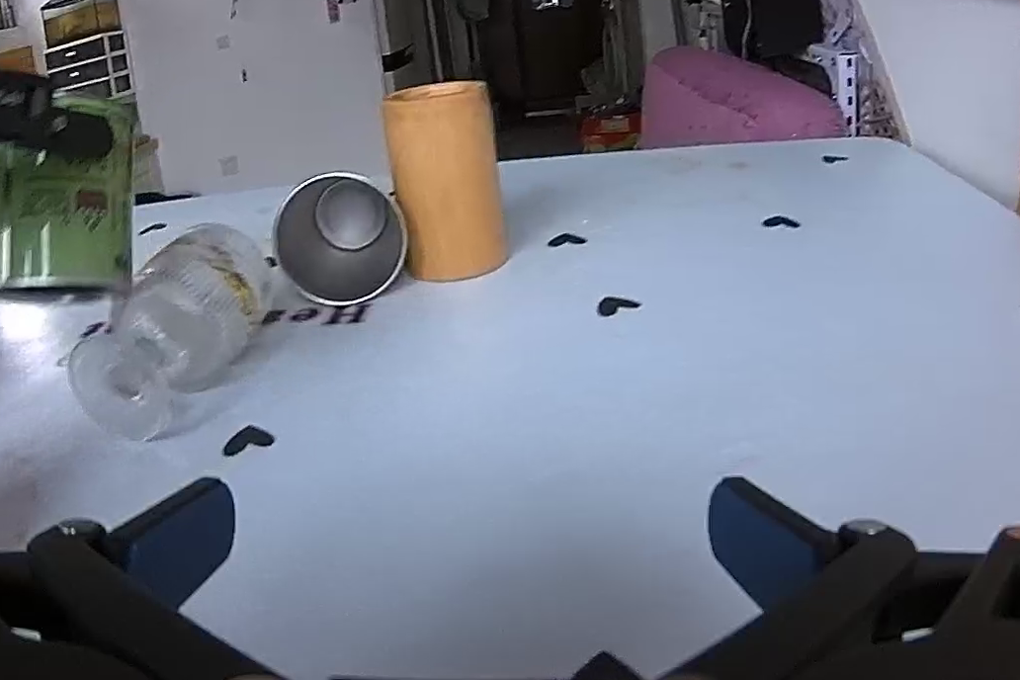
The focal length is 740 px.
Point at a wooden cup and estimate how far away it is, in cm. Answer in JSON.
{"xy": [437, 126], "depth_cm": 43.3}
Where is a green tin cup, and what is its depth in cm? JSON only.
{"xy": [57, 219], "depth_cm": 25.3}
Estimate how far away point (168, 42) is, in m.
2.713
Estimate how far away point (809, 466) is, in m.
0.260
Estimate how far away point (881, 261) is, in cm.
41.7
